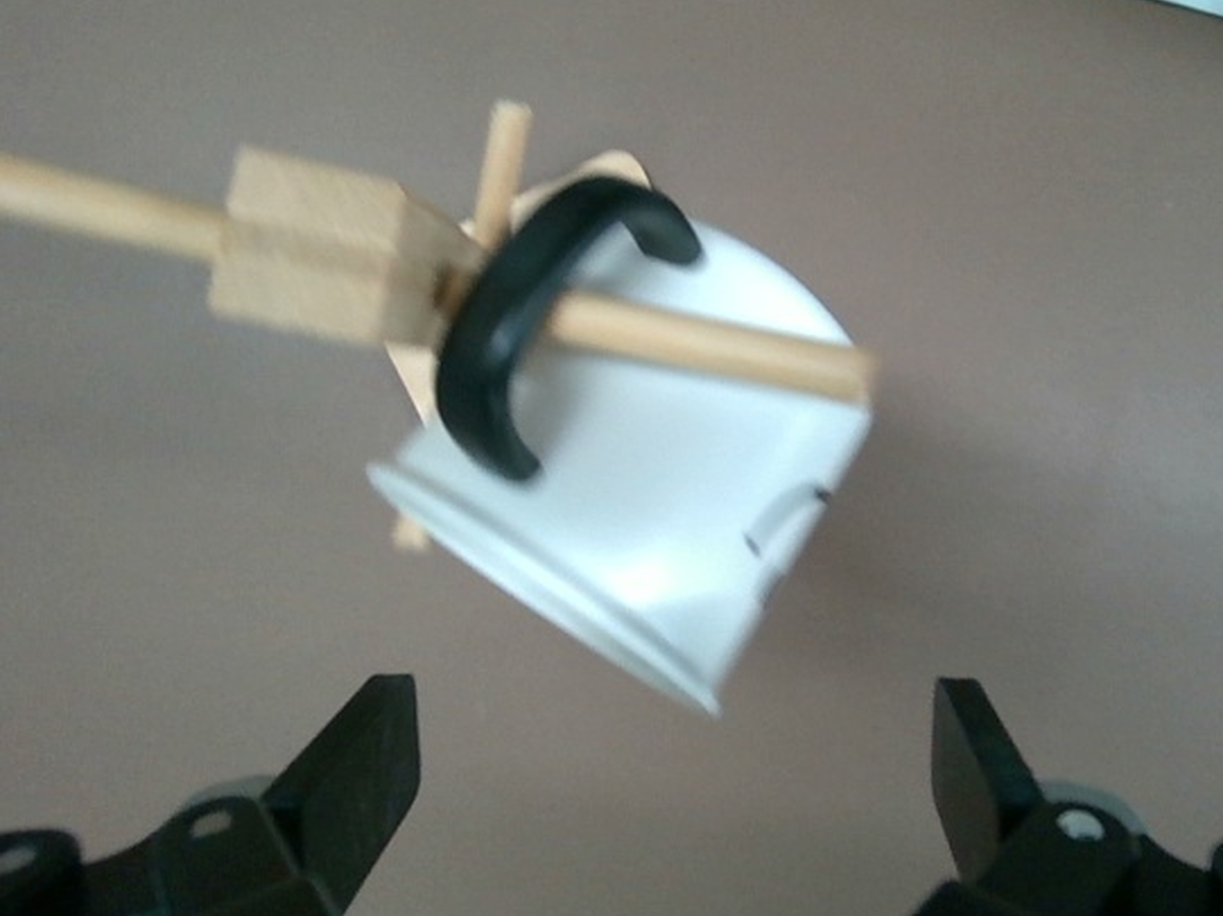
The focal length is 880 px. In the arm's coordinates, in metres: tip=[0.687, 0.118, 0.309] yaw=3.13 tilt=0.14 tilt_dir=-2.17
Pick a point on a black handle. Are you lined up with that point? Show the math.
Black handle: pixel (500, 301)
Where the gripper would land: (674, 692)
Error right in the image ≈ -0.029 m
Error up in the image ≈ 0.078 m
Image right, in the arm's axes = (cos(yaw), sin(yaw)) = (cos(3.13), sin(3.13)) = (-1.000, 0.012)
Image up, in the arm's axes = (-sin(yaw), cos(yaw)) = (-0.012, -1.000)
Move = error right × image right + error up × image up = -0.029 × (-1.000, 0.012) + 0.078 × (-0.012, -1.000) = (0.028, -0.078) m
Target = tip + move = (0.687, 0.118) + (0.028, -0.078) = (0.715, 0.040) m
Distance to move = √(0.028² + (-0.078)²) = 0.083 m
Lined up (within 0.02 m)? 0.083 ≥ 0.02, so no
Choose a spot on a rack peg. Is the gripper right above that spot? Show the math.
Rack peg: pixel (704, 342)
Where the gripper would land: (674, 692)
Error right in the image ≈ 0.006 m
Error up in the image ≈ 0.071 m
Image right, in the arm's axes = (cos(yaw), sin(yaw)) = (cos(3.13), sin(3.13)) = (-1.000, 0.012)
Image up, in the arm's axes = (-sin(yaw), cos(yaw)) = (-0.012, -1.000)
Move = error right × image right + error up × image up = 0.006 × (-1.000, 0.012) + 0.071 × (-0.012, -1.000) = (-0.007, -0.071) m
Target = tip + move = (0.687, 0.118) + (-0.007, -0.071) = (0.680, 0.047) m
Distance to move = √((-0.007)² + (-0.071)²) = 0.071 m
Lined up (within 0.02 m)? 0.071 ≥ 0.02, so no
